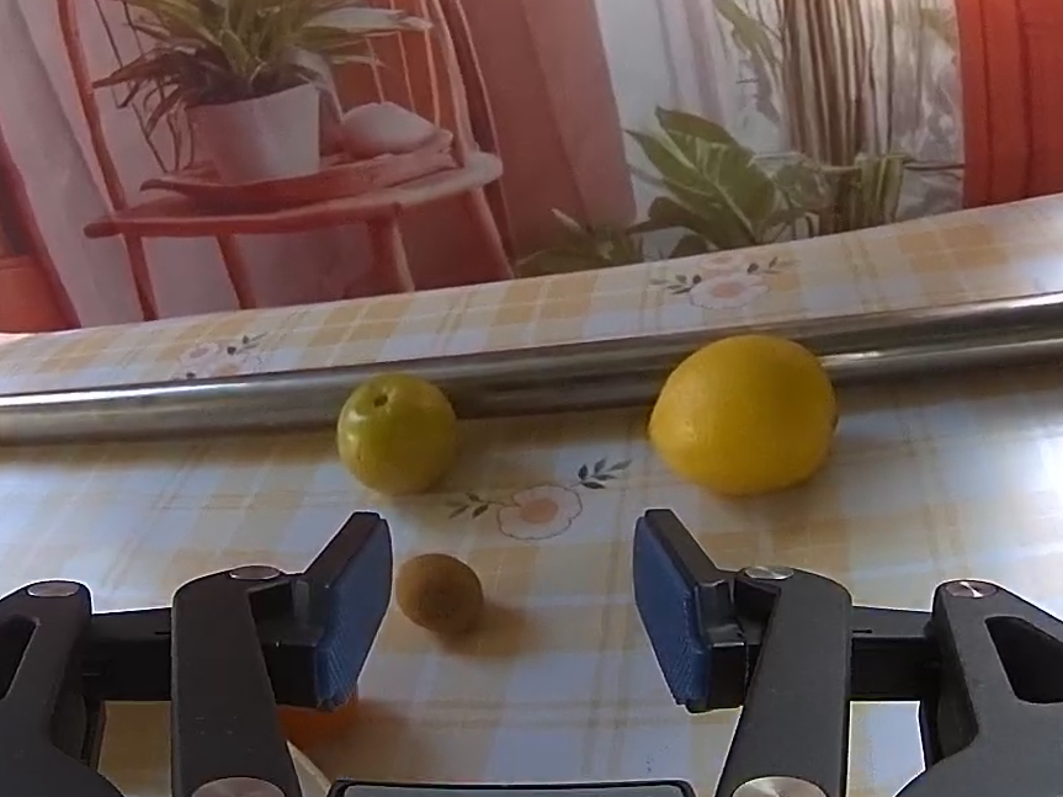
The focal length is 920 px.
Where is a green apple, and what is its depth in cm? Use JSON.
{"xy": [397, 431], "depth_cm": 34.0}
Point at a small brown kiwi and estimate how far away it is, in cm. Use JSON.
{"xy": [440, 589], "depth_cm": 28.1}
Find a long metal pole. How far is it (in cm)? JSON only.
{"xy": [986, 336], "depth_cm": 32.0}
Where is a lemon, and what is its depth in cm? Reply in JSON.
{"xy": [745, 413], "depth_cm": 28.5}
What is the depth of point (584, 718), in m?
0.247
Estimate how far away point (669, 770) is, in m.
0.224
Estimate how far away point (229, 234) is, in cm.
89.2
